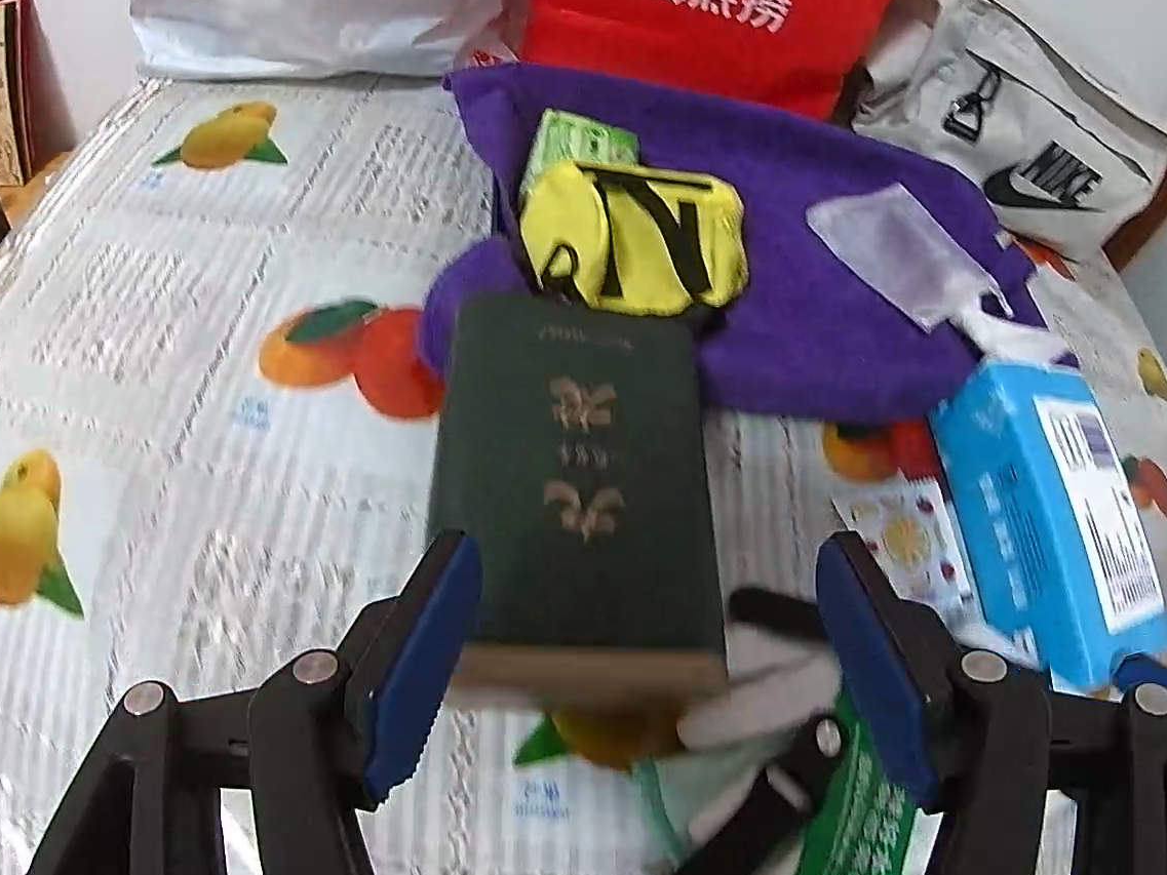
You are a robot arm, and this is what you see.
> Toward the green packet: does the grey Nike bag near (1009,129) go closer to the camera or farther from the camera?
closer
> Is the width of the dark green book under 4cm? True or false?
False.
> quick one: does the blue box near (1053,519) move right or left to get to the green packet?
left
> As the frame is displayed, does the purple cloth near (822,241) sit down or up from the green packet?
up
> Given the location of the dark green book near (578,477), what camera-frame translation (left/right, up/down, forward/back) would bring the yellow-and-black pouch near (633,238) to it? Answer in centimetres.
left 1.2; down 8.9; back 10.8
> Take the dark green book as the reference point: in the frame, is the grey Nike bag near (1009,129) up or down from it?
up
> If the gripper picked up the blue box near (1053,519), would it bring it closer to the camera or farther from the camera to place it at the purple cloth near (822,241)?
farther
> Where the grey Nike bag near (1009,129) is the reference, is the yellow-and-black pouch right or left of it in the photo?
left
